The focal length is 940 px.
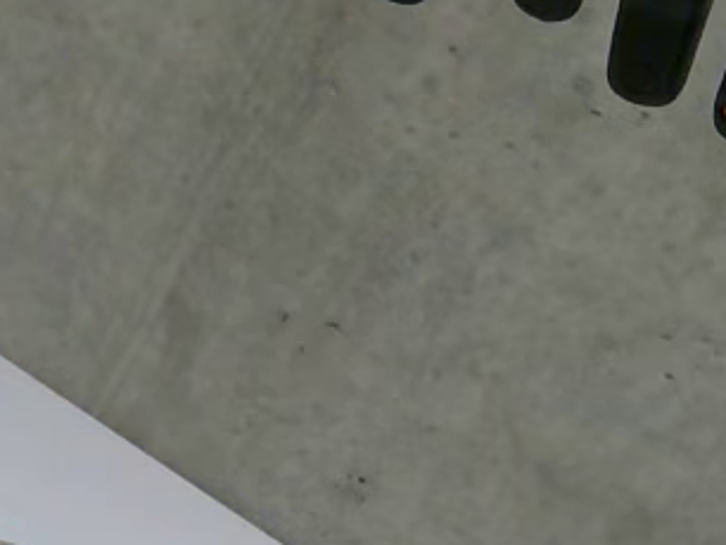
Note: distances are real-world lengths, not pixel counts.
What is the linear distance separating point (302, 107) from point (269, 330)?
0.167 m

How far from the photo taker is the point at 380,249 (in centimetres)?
68.6

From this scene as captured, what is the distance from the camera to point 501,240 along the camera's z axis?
66.5 cm

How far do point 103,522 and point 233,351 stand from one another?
0.164 m

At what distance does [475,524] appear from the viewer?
0.675m

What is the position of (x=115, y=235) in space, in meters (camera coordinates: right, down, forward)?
(-0.193, -0.028, 0.736)

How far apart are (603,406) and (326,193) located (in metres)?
0.251

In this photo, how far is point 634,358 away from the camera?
2.118 ft

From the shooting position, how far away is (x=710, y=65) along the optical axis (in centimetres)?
62.9

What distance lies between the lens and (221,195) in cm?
71.4

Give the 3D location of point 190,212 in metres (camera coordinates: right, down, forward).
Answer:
(-0.131, -0.045, 0.720)

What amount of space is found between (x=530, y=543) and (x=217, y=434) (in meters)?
0.252

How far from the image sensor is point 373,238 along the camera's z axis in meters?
0.687

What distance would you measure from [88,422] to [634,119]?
0.465m

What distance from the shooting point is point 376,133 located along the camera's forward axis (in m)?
0.684

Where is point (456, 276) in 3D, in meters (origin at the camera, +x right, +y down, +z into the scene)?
(0.067, 0.003, 0.673)

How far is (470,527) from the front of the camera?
0.676 meters

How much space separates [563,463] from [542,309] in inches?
4.38
